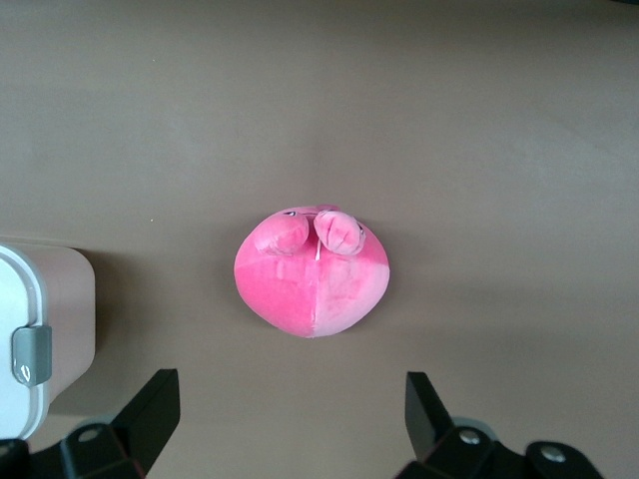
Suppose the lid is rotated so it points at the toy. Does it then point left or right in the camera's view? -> right
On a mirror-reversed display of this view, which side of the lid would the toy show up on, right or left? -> left
